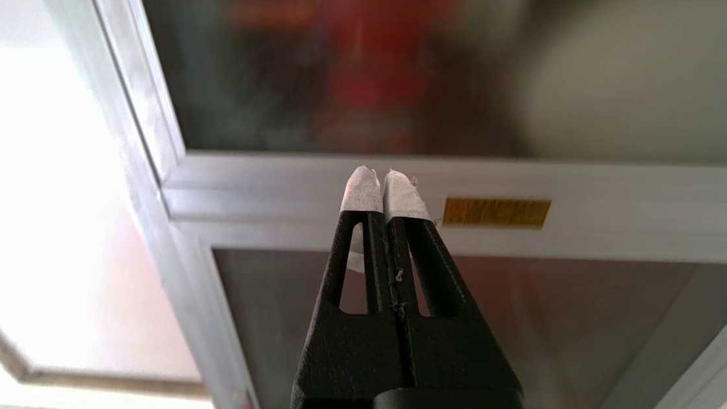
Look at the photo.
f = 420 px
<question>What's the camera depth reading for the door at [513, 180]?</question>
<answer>37.1 cm.</answer>
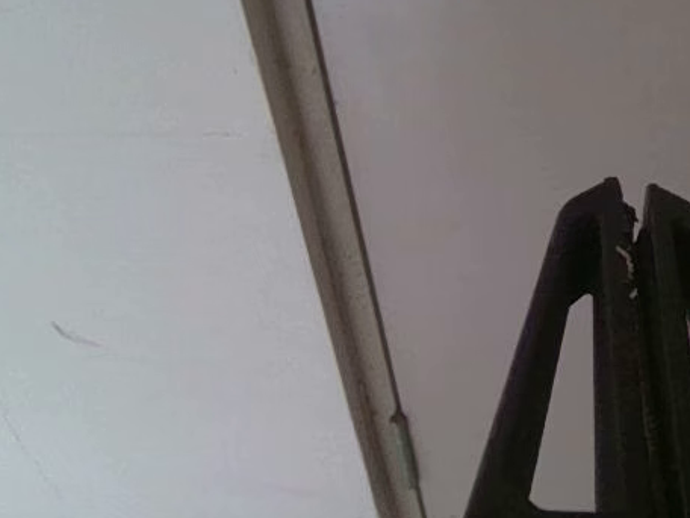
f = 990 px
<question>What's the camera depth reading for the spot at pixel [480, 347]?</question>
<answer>84.2 cm.</answer>
